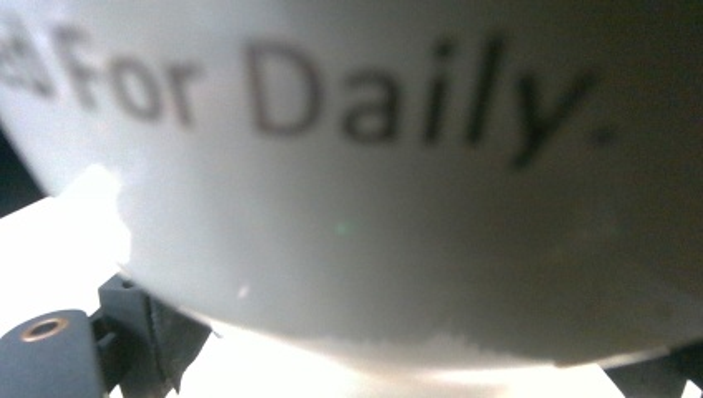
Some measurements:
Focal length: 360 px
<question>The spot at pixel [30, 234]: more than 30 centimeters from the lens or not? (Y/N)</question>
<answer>Y</answer>
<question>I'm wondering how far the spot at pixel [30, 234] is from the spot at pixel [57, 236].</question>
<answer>3.2 centimeters</answer>
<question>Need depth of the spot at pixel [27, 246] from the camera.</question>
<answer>38.3 centimeters</answer>
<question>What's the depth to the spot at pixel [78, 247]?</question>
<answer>38.1 centimeters</answer>
